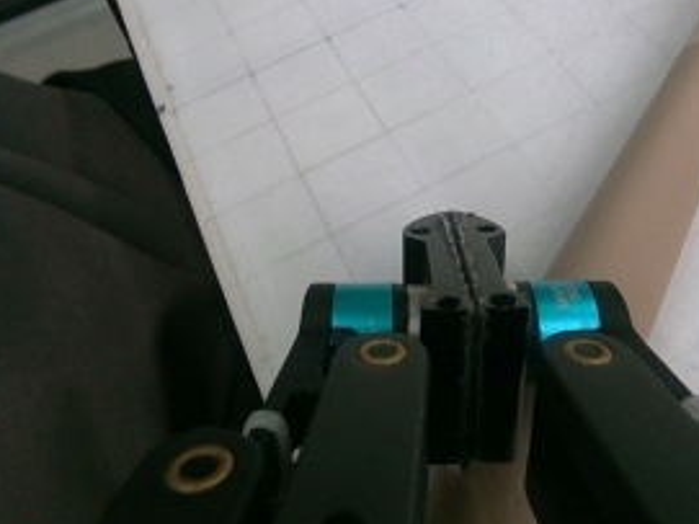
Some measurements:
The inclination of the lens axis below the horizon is 62 deg.
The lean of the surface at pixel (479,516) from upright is 80 deg.
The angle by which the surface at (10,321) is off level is 31 deg.
